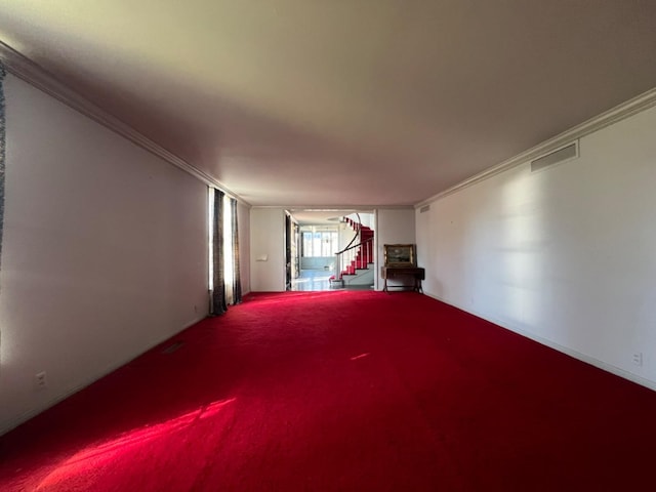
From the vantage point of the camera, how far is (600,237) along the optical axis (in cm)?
266

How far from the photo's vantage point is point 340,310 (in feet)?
17.4

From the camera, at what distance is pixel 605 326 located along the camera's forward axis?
8.60 ft

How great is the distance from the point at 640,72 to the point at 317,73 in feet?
7.58

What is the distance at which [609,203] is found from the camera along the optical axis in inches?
101

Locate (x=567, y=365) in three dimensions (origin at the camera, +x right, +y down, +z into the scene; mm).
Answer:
(2493, 1244, 2740)

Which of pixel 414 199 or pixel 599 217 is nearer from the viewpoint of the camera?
pixel 599 217

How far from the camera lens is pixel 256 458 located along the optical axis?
1.58 meters

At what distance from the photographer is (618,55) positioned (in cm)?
171

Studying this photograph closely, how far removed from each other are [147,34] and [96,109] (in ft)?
4.33

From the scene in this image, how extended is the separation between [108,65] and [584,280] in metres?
4.63

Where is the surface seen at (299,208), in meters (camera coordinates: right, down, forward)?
(-0.79, -1.05, 7.41)

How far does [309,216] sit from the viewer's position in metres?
11.6

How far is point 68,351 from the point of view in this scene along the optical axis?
218cm

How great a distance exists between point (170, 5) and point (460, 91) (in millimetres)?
1995

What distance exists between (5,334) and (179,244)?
88.5 inches

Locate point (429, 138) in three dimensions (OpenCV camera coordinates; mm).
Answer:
(1160, -1218, 2992)

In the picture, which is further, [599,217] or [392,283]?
[392,283]

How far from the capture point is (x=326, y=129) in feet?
8.93

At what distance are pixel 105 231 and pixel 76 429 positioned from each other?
64.8 inches

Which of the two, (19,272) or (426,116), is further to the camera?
(426,116)

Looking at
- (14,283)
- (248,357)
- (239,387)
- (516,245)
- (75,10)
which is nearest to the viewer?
(75,10)

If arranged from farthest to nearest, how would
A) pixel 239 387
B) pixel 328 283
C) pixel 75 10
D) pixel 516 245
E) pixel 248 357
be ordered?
pixel 328 283, pixel 516 245, pixel 248 357, pixel 239 387, pixel 75 10
